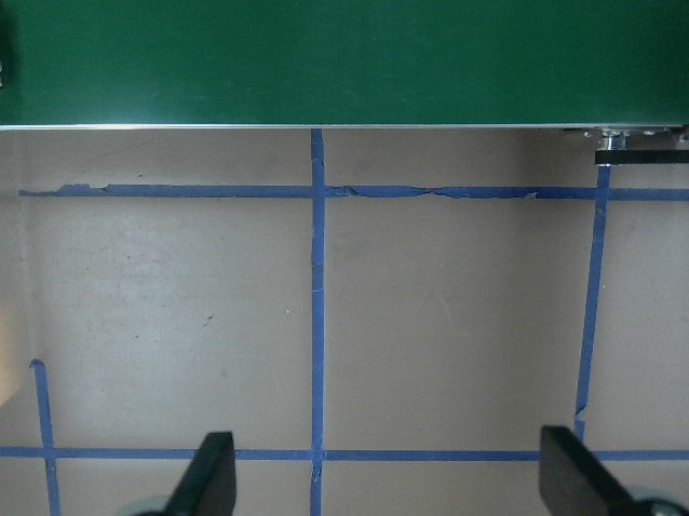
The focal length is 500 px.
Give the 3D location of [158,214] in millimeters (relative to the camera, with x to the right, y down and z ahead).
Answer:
(-157, -37, 423)

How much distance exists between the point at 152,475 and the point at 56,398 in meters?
0.111

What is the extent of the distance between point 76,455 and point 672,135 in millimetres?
560

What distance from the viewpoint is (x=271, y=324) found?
44.0 centimetres

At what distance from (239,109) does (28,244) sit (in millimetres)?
235

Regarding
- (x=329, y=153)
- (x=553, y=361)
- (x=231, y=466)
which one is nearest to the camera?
(x=231, y=466)

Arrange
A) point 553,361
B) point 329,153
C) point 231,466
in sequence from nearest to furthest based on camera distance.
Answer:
1. point 231,466
2. point 329,153
3. point 553,361

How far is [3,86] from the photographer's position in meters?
0.337

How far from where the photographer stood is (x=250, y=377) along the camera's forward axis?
0.449 meters

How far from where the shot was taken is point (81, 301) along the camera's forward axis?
0.437 metres

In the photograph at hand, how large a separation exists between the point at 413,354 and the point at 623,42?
0.933 ft

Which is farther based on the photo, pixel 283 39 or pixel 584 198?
pixel 584 198

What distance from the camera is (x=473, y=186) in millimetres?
419

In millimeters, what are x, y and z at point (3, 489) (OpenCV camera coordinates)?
(-320, 218, 468)

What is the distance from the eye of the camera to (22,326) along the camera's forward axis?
0.440m

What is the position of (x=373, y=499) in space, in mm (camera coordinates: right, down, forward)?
(27, 226, 469)

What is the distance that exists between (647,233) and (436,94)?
9.18 inches

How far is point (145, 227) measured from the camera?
0.425 meters

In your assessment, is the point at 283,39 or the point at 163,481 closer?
the point at 283,39

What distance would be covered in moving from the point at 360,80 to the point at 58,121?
205 millimetres

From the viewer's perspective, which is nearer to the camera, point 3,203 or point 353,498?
point 3,203

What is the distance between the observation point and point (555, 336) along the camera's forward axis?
442mm

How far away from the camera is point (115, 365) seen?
0.447 m
